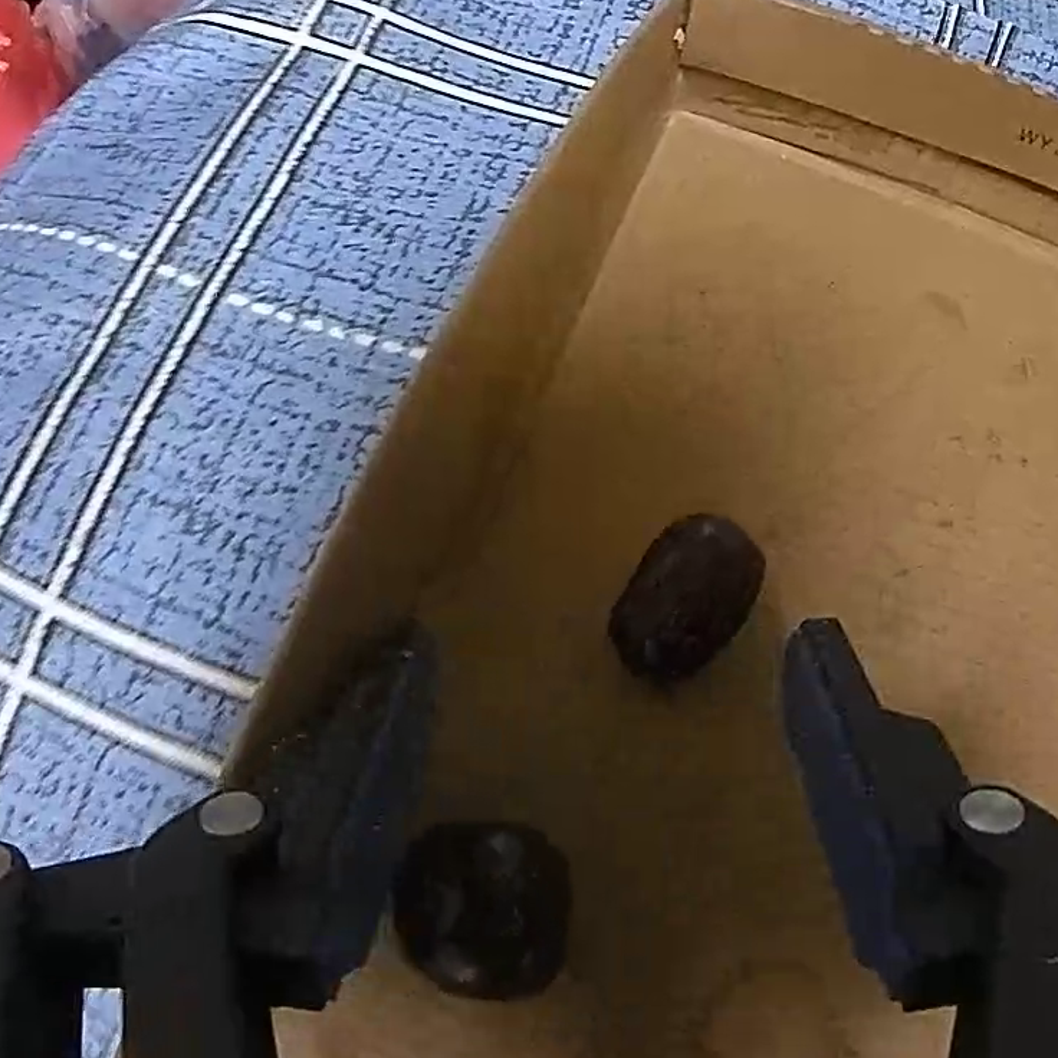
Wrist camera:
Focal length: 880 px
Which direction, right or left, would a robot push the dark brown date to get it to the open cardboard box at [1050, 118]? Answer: right
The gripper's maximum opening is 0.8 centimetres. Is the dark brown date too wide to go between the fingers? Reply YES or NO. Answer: YES
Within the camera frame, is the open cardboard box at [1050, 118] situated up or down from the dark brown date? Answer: up
